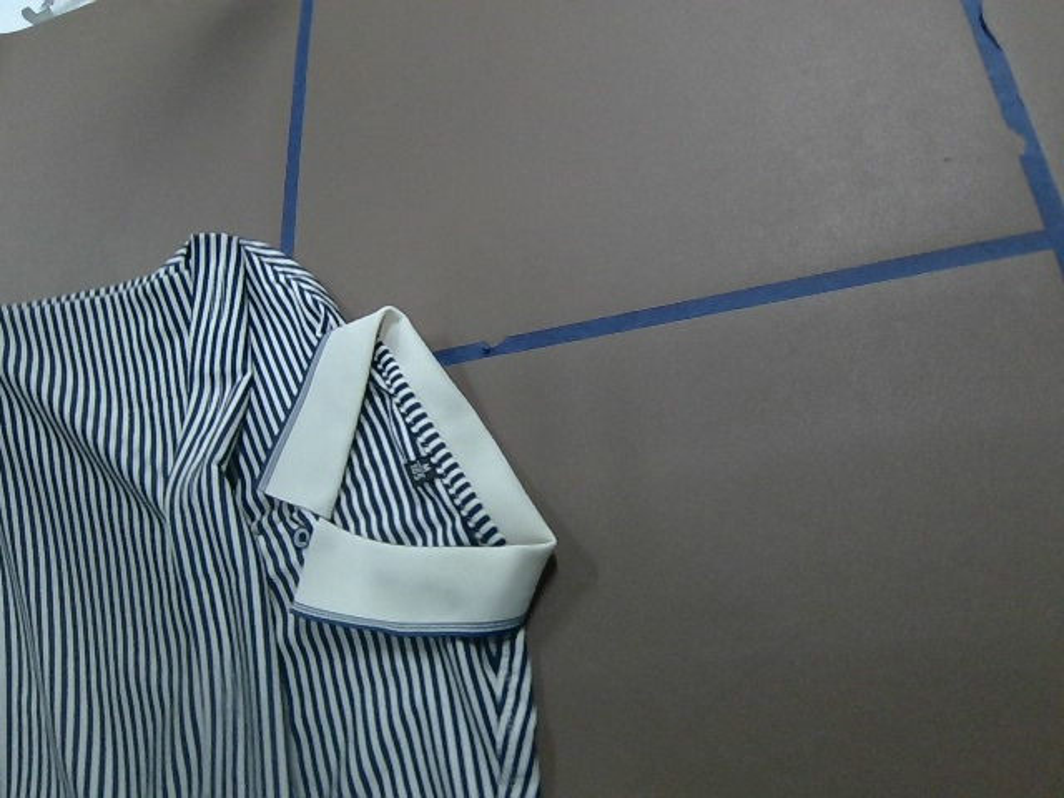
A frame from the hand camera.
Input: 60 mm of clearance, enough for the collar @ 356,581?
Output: no
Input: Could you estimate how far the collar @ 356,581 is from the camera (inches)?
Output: 14.5 in
